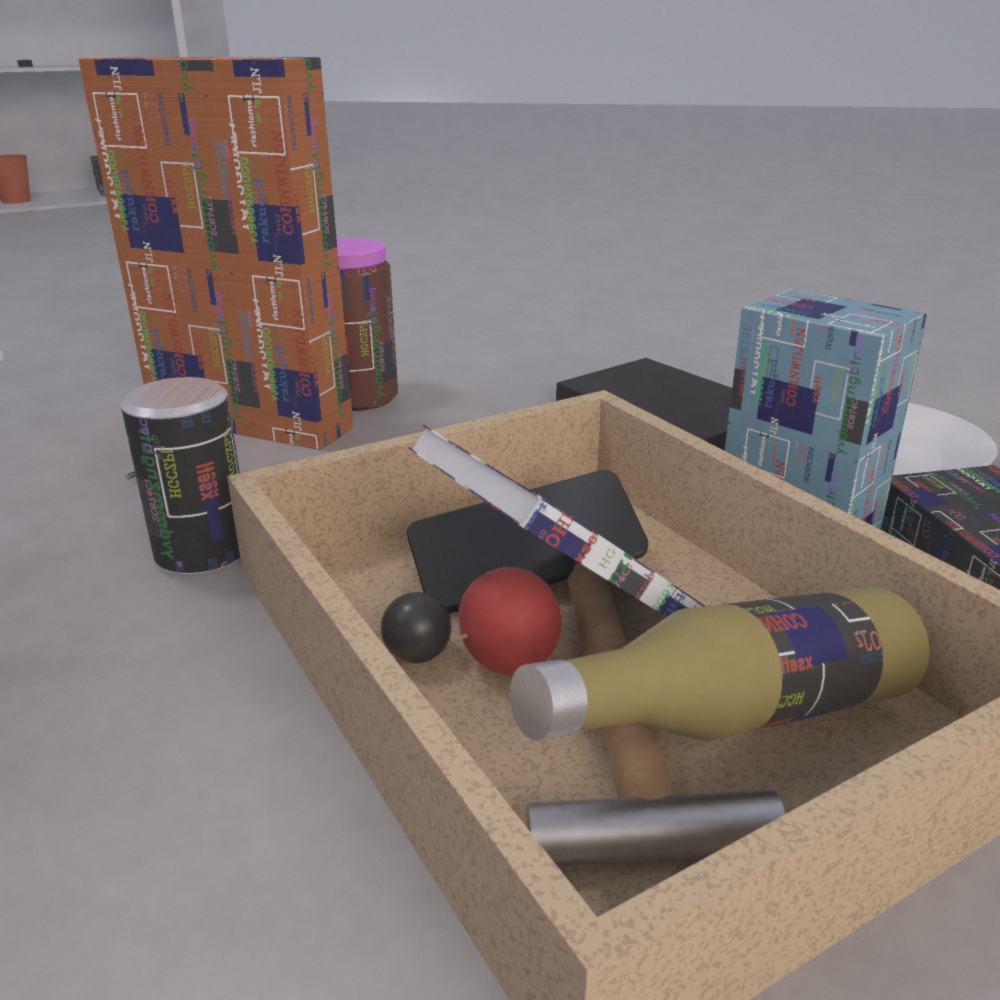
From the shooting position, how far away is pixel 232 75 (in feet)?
2.207

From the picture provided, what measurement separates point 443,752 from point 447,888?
6.7 centimetres

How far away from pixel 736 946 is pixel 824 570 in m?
0.271

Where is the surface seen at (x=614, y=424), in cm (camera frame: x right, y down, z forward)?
(8.8, -5.8, 68.9)

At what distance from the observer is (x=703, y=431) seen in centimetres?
77.0

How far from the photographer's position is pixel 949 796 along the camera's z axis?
14.29 inches

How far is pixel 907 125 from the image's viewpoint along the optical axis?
3447 mm

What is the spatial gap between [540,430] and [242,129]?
325 mm

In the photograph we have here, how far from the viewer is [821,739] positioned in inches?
18.23

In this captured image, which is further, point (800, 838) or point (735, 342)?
point (735, 342)

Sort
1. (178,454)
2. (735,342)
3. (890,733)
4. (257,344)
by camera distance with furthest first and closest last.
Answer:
1. (735,342)
2. (257,344)
3. (178,454)
4. (890,733)

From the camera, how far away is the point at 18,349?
1.060 m

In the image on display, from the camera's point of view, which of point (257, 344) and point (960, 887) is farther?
point (257, 344)

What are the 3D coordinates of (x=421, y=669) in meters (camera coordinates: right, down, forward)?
(-0.045, 0.097, 0.516)

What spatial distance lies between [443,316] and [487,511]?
0.625 meters

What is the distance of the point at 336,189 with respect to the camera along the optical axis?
213.2 cm

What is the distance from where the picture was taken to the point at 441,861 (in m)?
0.375
